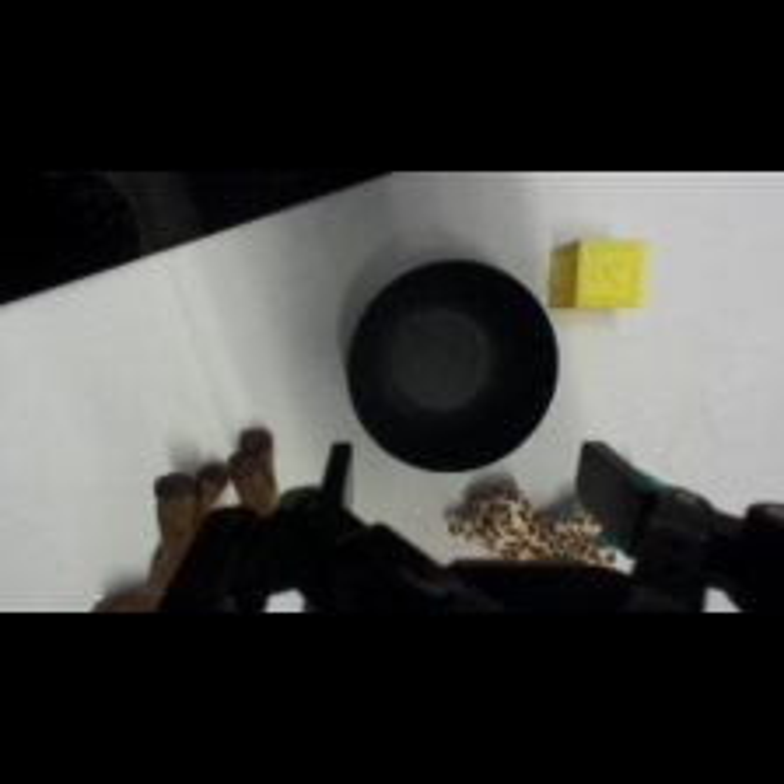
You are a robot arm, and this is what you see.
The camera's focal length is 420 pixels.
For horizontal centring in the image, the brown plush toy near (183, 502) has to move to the right.
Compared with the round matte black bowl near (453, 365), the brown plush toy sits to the left in the photo.
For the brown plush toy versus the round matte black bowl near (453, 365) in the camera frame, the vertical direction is down.
